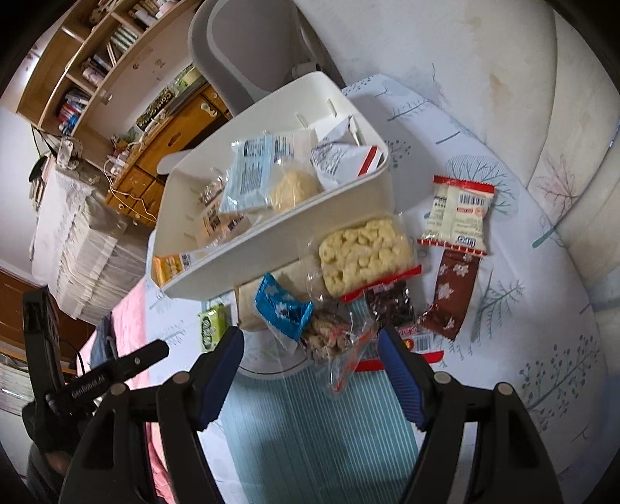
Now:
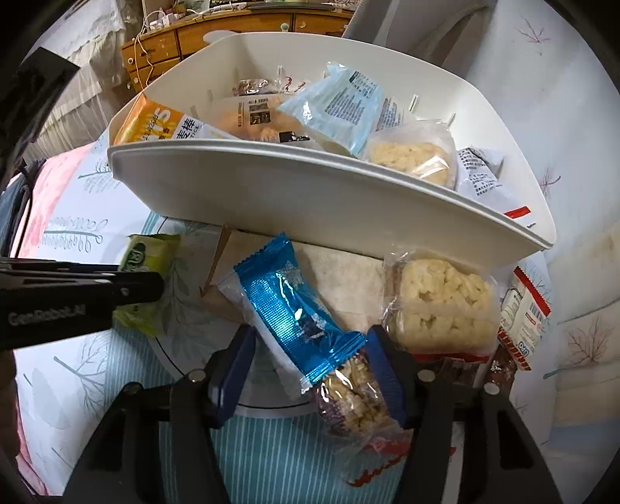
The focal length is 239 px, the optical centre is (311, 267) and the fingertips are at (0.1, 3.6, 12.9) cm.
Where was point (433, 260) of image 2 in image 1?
[329, 237]
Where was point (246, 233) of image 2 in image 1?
[246, 284]
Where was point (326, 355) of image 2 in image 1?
[297, 322]
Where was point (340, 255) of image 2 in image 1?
[290, 266]
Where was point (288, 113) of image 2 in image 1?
[225, 212]
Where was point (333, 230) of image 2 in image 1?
[277, 257]
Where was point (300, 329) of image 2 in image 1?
[282, 316]
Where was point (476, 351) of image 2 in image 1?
[393, 272]
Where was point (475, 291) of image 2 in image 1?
[372, 234]
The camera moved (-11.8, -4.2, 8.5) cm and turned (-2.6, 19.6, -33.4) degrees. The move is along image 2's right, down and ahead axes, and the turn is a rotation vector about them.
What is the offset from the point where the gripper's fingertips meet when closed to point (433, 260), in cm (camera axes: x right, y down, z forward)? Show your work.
In image 1: (329, 237)
Lens distortion: small
Without the rotation = (329, 237) rotated by (2.6, -19.6, 33.4) degrees = (268, 217)
Disparity in x = 268 - 433 = -165 px
Pixels from centre = 268 - 311 = -43 px
Depth = (focal length * move right - pixels from centre * move ahead) / disparity = (239 * (-11.8) - (-43) * 8.5) / (-165) = (-2820.2 - (-365.5)) / (-165) = -2454.7 / (-165) = 14.9 cm
Right of the camera: about 8.4 cm
Down from the camera: about -0.5 cm
Offset = (right, down, depth) - fingertips = (8.4, -0.5, 14.9) - (0.1, 3.6, 12.9) = (8.3, -4.1, 2.0) cm
Would closing now pinch that exact spot? no
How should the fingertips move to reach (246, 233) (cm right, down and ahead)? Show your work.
In image 1: (246, 284)
Lens distortion: small
Without the rotation = (246, 284) rotated by (2.6, -19.6, 33.4) degrees = (155, 204)
Disparity in x = 155 - 246 = -91 px
Pixels from centre = 155 - 311 = -156 px
Depth = (focal length * move right - pixels from centre * move ahead) / disparity = (239 * (-11.8) - (-156) * 8.5) / (-91) = (-2820.2 - (-1326)) / (-91) = -1494.2 / (-91) = 16.4 cm
Right of the camera: about -4.6 cm
Down from the camera: about -2.5 cm
Offset = (right, down, depth) - fingertips = (-4.6, -2.5, 16.4) - (0.1, 3.6, 12.9) = (-4.7, -6.1, 3.5) cm
Would closing now pinch that exact spot? no
